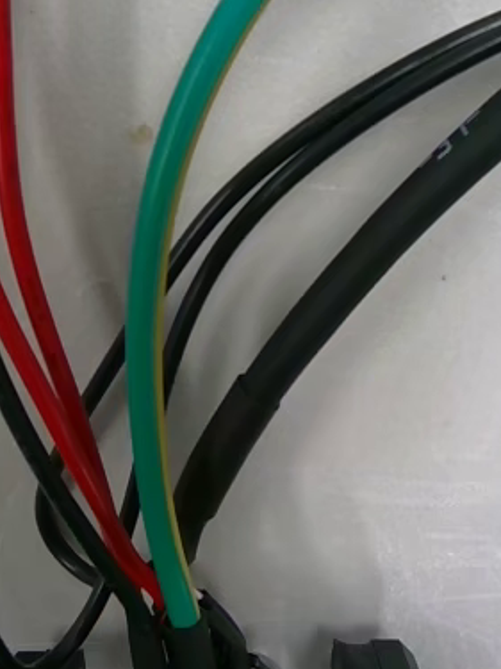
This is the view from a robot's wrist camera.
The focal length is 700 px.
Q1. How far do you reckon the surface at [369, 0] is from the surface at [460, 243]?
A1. I'd say 30 mm.

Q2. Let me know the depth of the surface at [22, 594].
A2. 106 mm, roughly.

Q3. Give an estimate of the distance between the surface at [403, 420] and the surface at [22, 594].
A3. About 64 mm.

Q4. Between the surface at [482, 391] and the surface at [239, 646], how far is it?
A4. It's about 46 mm.

